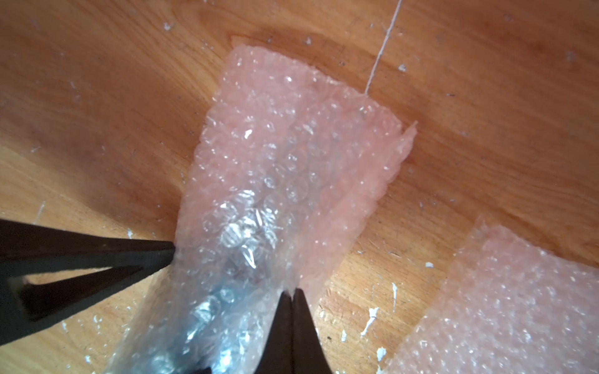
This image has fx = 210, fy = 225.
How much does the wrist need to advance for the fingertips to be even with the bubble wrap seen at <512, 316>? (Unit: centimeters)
roughly 2.0 cm
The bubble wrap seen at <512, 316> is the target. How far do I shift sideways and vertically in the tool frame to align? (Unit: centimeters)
right: 13.5 cm / down: 3.9 cm
